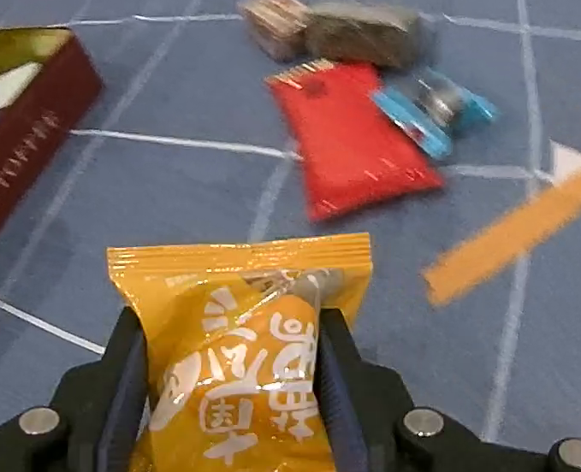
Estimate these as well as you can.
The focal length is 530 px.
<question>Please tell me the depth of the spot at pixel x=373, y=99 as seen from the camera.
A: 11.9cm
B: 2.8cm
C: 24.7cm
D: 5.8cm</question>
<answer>C: 24.7cm</answer>
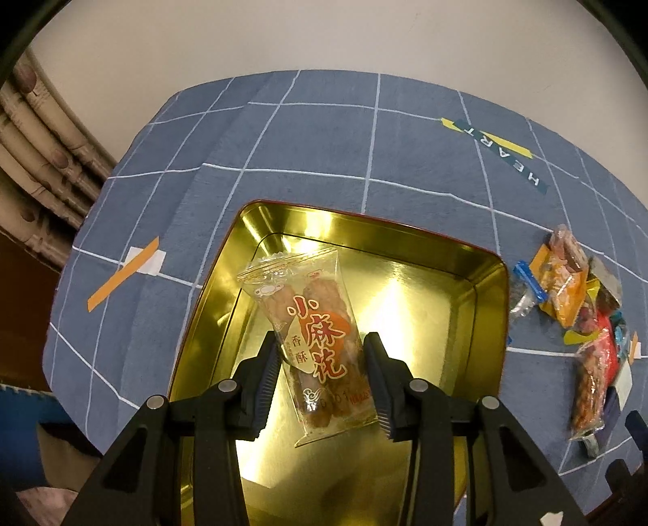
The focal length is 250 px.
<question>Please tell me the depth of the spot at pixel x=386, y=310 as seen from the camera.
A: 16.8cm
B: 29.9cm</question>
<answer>A: 16.8cm</answer>
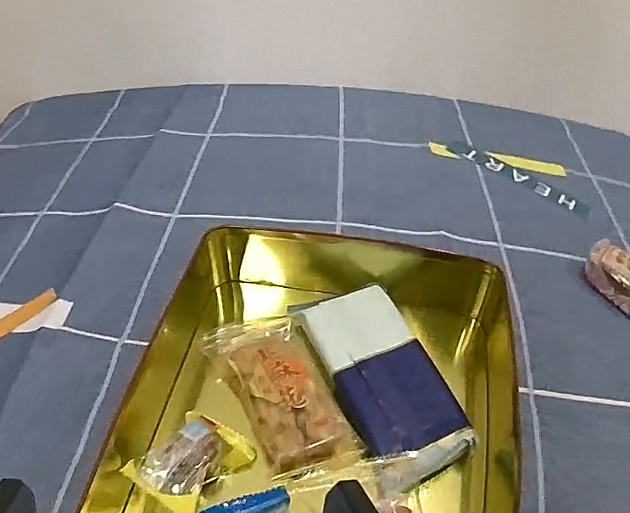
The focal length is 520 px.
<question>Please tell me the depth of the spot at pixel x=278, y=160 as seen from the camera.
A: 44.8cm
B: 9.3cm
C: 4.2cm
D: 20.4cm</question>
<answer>A: 44.8cm</answer>
